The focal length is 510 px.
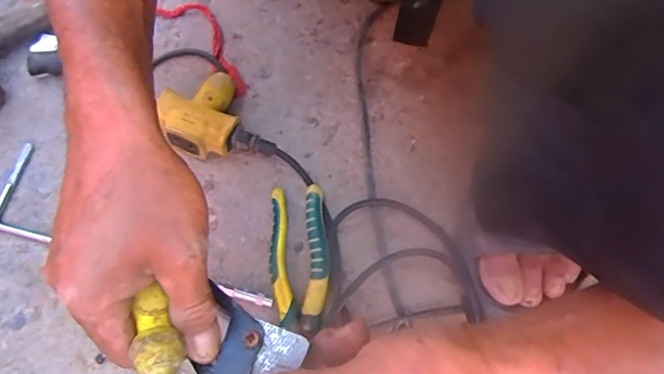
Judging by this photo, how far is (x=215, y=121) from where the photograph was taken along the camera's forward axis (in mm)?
487

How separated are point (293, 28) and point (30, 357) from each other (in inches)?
17.22

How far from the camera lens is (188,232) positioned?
23.7cm

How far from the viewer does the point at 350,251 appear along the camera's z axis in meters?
0.484

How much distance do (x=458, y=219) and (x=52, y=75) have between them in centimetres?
45.8

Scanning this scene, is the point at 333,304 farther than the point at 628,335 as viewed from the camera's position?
Yes

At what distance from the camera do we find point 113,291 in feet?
0.743

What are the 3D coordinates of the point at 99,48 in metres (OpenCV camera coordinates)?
(-0.111, -0.066, 0.232)

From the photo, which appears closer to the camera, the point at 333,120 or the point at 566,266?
the point at 566,266

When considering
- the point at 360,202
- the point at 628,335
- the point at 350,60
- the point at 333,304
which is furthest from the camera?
the point at 350,60

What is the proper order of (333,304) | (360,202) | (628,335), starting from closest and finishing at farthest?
(628,335), (333,304), (360,202)

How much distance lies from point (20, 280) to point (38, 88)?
0.710 ft

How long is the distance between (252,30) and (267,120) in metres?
0.125

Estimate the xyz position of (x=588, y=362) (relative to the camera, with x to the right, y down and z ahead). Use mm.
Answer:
(117, 81, 245)

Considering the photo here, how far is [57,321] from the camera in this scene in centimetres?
44.2

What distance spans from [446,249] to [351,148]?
0.448ft

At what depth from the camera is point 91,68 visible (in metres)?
0.229

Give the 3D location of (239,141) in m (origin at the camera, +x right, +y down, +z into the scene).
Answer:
(-0.096, -0.047, 0.520)

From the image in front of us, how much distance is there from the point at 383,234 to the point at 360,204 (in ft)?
0.120

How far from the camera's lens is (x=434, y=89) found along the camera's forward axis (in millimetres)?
556

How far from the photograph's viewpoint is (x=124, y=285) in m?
0.229

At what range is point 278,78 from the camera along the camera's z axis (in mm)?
554
